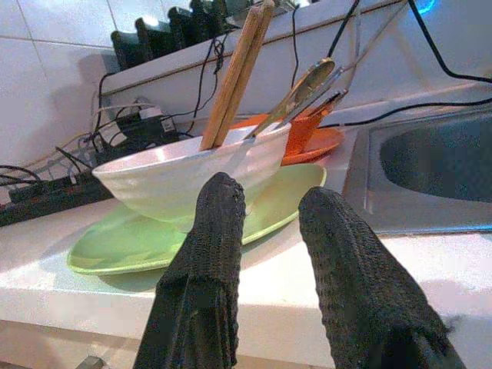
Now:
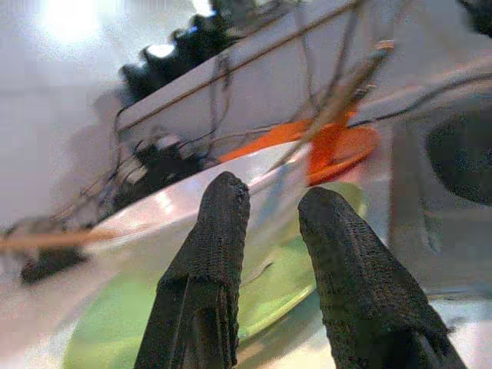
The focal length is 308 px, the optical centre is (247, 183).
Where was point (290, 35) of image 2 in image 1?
[282, 35]
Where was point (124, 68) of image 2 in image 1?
[114, 34]
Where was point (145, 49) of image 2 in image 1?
[140, 20]
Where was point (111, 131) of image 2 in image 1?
[94, 94]
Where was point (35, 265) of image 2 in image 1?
[7, 207]
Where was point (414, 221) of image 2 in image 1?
[360, 195]
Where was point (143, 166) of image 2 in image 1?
[123, 132]
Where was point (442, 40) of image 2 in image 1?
[409, 65]
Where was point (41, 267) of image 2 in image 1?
[14, 210]
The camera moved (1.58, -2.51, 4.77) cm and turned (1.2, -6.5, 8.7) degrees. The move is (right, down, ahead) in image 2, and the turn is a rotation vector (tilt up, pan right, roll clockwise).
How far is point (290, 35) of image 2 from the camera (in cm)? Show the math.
Match in image 1: (282, 35)
Lens distortion: small
With the camera's turn undone = (282, 35) rotated by (-1.2, 6.5, -8.7) degrees = (295, 34)
Disparity in x = 295 - 290 = 5 px, too small to triangulate
Depth ≈ 54.3 cm
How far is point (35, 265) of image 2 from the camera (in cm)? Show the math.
Match in image 1: (7, 207)
Lens distortion: small
With the camera's turn undone = (7, 207) rotated by (-1.2, 6.5, -8.7) degrees = (64, 242)
Disparity in x = 64 - 35 = 29 px
Pixels from centre = 64 - 247 = -183 px
Depth = (focal length · move right - pixels from centre · move ahead) / disparity = (308 · 1.58 - (-183) · 4.77) / 29 = (486.64 - (-872.91)) / 29 = 1359.55 / 29 = 46.9 cm
